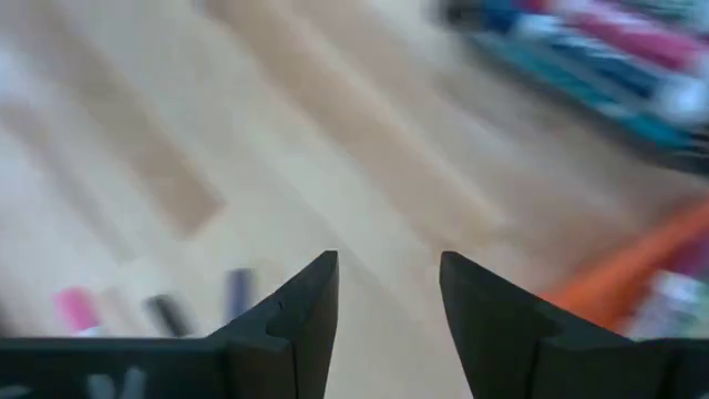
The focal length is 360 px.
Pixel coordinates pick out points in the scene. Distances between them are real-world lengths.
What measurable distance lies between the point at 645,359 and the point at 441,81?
21.0 cm

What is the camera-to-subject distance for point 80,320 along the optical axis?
0.955 feet

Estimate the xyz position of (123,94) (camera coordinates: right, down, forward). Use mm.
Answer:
(-187, -85, 287)

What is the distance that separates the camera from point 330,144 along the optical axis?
244mm

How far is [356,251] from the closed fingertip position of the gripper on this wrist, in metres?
0.130

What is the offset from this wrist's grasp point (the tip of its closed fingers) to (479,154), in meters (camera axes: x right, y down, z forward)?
(0.066, -0.047, 0.111)

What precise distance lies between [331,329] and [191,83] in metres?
0.248

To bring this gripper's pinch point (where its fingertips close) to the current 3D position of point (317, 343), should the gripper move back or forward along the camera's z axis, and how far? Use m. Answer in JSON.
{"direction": "back", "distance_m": 0.034}

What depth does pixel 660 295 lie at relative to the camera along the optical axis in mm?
181

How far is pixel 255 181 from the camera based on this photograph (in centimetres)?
25.7

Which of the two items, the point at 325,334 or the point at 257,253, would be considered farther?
the point at 257,253

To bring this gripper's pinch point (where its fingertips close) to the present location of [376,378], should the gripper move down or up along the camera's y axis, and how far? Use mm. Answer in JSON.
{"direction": "down", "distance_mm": 97}

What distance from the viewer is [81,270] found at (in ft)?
0.961

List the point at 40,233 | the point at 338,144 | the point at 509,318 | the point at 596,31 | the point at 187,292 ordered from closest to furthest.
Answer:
the point at 509,318, the point at 596,31, the point at 338,144, the point at 187,292, the point at 40,233

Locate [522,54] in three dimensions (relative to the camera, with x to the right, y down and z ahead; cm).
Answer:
(9.0, -7.9, 19.3)

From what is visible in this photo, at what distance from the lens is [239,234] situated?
25.9 cm

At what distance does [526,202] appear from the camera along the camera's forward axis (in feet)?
0.699

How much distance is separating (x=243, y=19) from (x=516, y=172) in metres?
0.219

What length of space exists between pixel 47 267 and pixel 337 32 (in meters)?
0.308

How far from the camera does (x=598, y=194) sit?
0.669 ft

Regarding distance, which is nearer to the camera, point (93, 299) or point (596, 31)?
point (596, 31)

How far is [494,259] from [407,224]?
0.057m

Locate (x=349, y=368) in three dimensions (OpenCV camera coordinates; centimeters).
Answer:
(-0.4, 11.1, 23.7)

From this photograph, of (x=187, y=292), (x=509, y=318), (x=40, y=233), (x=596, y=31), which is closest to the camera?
(x=509, y=318)

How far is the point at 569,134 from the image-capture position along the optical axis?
0.683ft

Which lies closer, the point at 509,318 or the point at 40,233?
the point at 509,318

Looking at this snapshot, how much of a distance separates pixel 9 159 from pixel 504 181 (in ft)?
1.343
